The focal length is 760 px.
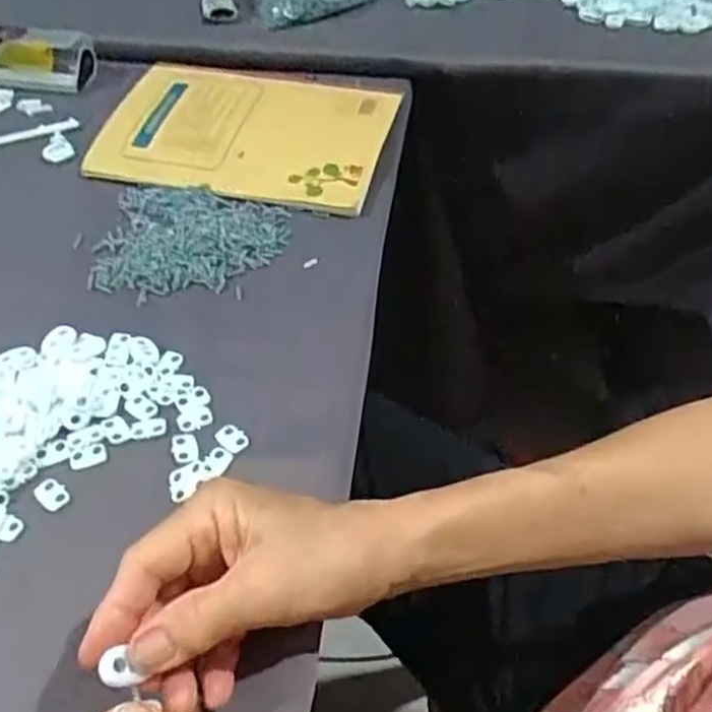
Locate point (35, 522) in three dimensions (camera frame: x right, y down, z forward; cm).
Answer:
(-16.0, 8.4, 38.0)

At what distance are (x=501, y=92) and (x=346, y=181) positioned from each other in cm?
18.7

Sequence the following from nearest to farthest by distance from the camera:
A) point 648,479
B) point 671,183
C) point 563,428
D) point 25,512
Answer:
point 648,479, point 25,512, point 671,183, point 563,428

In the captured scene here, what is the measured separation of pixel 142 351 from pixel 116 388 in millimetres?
28

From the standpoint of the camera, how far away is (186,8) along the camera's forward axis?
1.389 meters

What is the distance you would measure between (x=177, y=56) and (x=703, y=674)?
606mm

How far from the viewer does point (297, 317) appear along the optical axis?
0.471m

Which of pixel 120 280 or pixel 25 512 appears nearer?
pixel 25 512

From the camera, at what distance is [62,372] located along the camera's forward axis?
0.433 meters

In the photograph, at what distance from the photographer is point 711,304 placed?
785 mm

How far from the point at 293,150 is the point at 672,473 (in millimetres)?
360

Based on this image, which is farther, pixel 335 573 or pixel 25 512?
pixel 25 512

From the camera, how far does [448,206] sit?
0.769m

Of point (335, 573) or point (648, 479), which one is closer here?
point (335, 573)

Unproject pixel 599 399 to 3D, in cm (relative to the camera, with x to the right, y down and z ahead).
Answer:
(28.5, 5.2, 87.3)

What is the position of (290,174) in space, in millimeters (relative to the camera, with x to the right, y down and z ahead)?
(-45, -129, 552)

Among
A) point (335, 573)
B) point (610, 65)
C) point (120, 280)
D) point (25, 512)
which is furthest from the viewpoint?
point (610, 65)

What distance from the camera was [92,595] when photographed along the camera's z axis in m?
0.351

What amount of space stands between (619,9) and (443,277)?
30.1 centimetres

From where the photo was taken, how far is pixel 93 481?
39.5 centimetres

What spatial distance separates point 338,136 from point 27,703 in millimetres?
419

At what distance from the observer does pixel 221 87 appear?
2.013 feet

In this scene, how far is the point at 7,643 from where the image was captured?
0.338 metres
